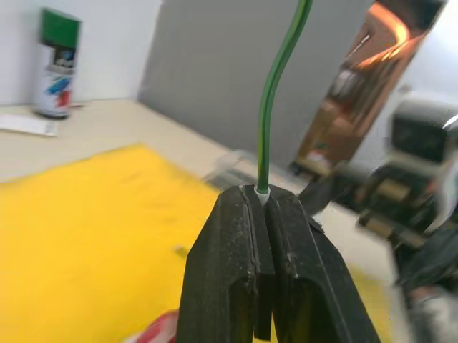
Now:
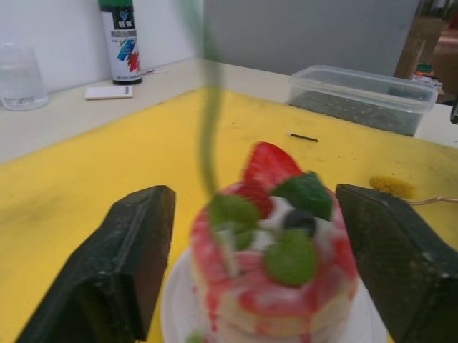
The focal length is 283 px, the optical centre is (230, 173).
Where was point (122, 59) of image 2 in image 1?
[50, 94]
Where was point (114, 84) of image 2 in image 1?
[34, 115]
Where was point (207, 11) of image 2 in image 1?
[152, 61]
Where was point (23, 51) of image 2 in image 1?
out of view
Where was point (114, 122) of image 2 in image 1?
[29, 175]
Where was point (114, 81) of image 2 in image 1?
[34, 112]
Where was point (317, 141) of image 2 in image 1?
hidden
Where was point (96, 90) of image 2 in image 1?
[10, 120]
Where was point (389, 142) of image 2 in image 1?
hidden
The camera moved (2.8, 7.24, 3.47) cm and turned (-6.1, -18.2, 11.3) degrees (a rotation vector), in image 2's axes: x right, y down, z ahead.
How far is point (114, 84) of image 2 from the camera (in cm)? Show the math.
Same point in image 1: (34, 115)
Lens distortion: small
With the camera's turn undone = (34, 115) rotated by (6.1, 18.2, -11.3) degrees = (135, 121)
Disparity in y = 121 − 84 = 37 px
Pixels from centre = 121 − 173 = -52 px
Depth = (focal length × move down − pixels from centre × move ahead) / disparity = (283 × 7.24 − (-52) × 3.47) / 37 = (2048.92 − (-180.44)) / 37 = 2229.36 / 37 = 60.3 cm
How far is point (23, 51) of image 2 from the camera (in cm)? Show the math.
Same point in image 1: out of view, so can't triangulate
Depth ≈ 45.8 cm
